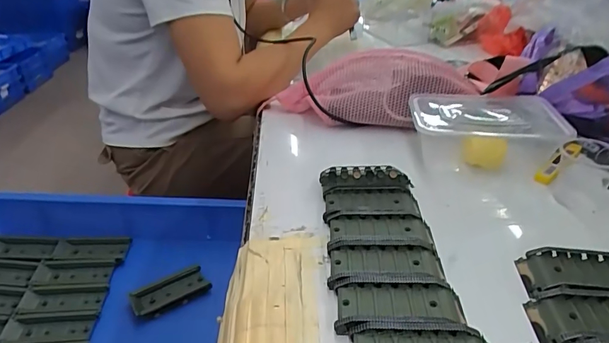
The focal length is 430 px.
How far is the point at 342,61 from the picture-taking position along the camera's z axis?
619mm

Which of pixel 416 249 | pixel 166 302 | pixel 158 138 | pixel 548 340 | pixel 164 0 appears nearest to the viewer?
pixel 548 340

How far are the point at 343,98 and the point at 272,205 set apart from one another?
22.2 centimetres

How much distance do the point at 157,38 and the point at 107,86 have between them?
23.1 cm

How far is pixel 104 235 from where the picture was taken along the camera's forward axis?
25.26 inches

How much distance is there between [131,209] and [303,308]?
0.384m

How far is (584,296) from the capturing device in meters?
0.328

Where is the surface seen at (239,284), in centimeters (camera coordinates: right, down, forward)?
(-5.5, 9.5, 36.4)

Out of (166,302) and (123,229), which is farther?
(123,229)

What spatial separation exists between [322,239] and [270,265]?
5.8 centimetres

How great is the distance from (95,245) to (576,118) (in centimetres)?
67.7

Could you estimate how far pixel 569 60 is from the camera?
58.1 centimetres

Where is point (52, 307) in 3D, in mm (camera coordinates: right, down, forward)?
(-318, 171, 544)

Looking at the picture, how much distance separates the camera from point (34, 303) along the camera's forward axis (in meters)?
0.548

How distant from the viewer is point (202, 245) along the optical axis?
653 mm

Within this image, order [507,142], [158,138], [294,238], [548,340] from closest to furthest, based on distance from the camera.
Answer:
[548,340] → [294,238] → [507,142] → [158,138]

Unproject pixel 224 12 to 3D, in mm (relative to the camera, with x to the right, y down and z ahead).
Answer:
(-121, -239, 649)

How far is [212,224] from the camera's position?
642 millimetres

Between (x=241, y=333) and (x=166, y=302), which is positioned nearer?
(x=241, y=333)

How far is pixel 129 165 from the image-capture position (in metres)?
0.877

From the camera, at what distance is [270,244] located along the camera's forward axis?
1.336ft

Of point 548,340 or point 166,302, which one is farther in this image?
point 166,302

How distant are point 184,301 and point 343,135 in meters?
0.304
